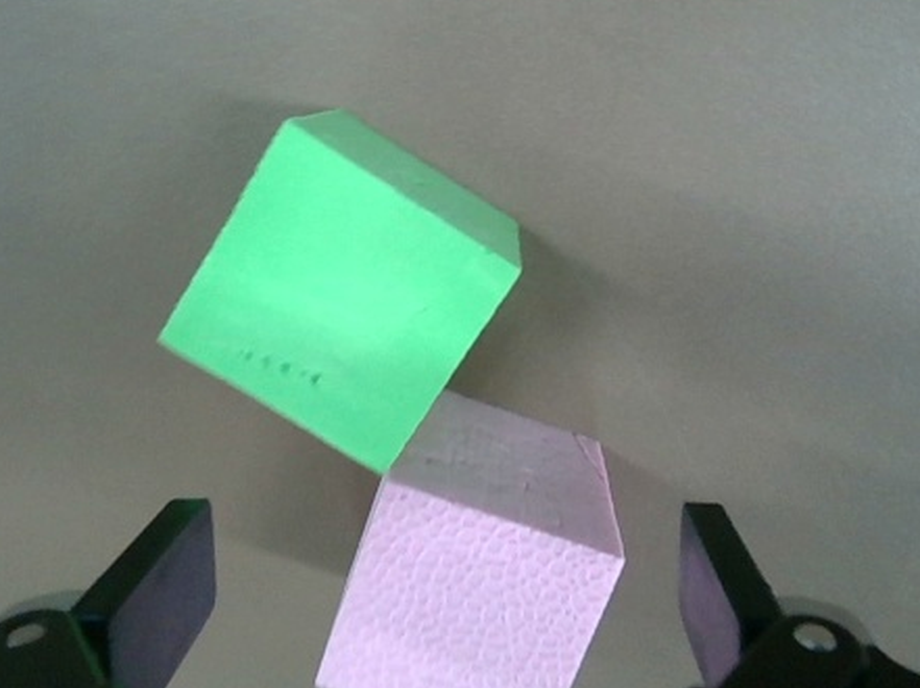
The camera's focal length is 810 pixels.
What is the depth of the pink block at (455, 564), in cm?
19.1
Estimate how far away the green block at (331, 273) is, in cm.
17.8
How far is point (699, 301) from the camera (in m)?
0.24
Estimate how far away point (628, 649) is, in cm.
26.4
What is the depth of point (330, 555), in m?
0.26
